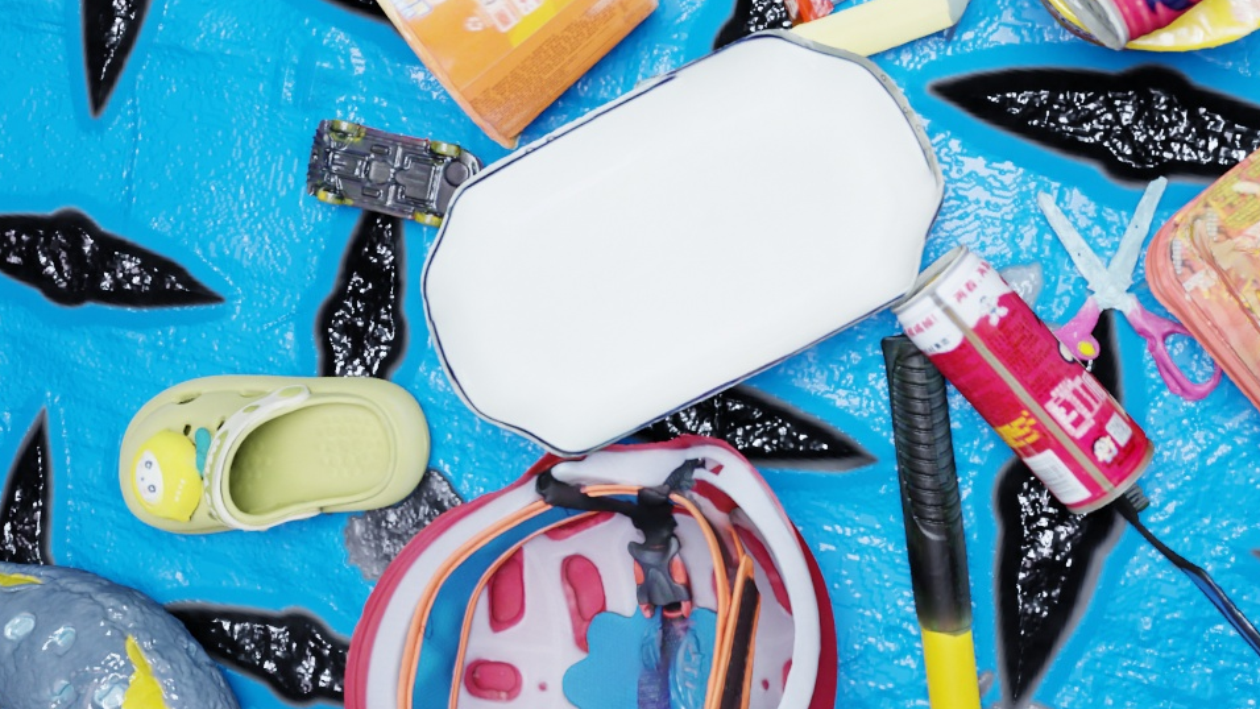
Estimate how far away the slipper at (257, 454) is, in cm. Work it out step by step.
Edge pixels: (120, 454), (429, 454)
Physical span across the line of sight ≈ 17.4 cm
Span in pixels = 429 - 120 = 309 px
Focal length ≈ 1210 px
Distance = focal length · physical span / span in pixels = 1210 · 17.4 / 309 = 68.1 cm
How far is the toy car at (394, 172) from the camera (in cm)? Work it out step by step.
Edge pixels: (315, 132), (481, 169)
Physical span across the line of sight ≈ 9.6 cm
Span in pixels = √((481 - 315)² + (169 - 132)²) = 170 px
Distance = focal length · physical span / span in pixels = 1210 · 9.6 / 170 = 68.3 cm
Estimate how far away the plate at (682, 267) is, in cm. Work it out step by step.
Edge pixels: (442, 366), (923, 125)
Physical span across the line of sight ≈ 27.2 cm
Span in pixels = √((923 - 442)² + (366 - 125)²) = 538 px
Distance = focal length · physical span / span in pixels = 1210 · 27.2 / 538 = 61.2 cm
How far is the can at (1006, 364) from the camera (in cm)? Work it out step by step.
Edge pixels: (925, 270), (1128, 489)
Physical span across the line of sight ≈ 14.5 cm
Span in pixels = √((1128 - 925)² + (489 - 270)²) = 299 px
Distance = focal length · physical span / span in pixels = 1210 · 14.5 / 299 = 58.7 cm
